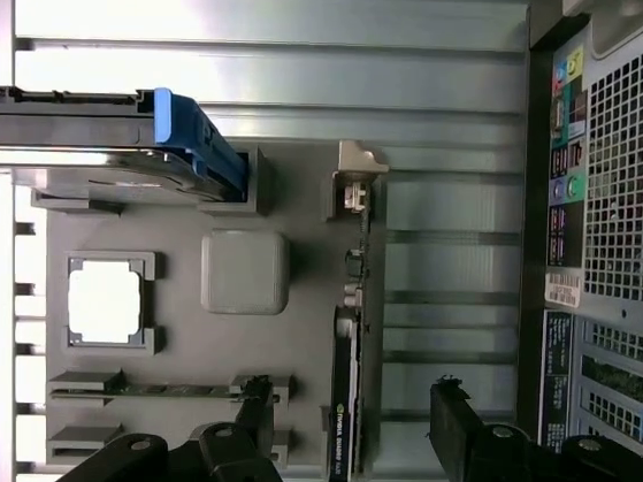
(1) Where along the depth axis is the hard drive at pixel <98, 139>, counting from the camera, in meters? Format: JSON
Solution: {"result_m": 0.142}
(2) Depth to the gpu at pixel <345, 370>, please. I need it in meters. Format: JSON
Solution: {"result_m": 0.216}
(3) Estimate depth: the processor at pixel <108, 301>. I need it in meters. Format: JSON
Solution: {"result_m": 0.274}
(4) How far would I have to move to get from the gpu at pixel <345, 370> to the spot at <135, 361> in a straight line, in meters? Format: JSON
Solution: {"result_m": 0.150}
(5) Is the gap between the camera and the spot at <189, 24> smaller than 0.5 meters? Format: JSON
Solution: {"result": true}
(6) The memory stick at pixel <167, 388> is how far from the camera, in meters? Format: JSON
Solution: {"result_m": 0.279}
